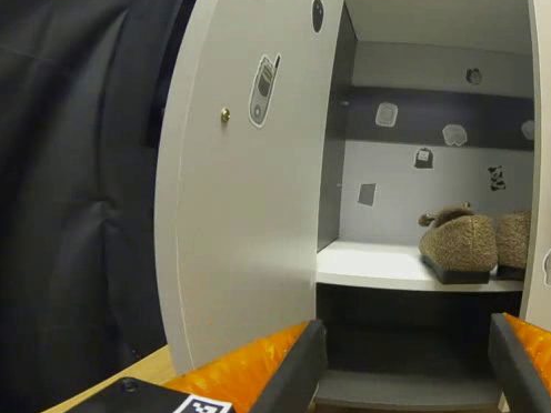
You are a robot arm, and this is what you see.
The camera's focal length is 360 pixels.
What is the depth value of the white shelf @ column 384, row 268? I'd estimate 18 in.
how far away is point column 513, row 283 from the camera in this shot The depth is 13 in.
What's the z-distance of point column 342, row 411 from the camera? Approximately 21 in.
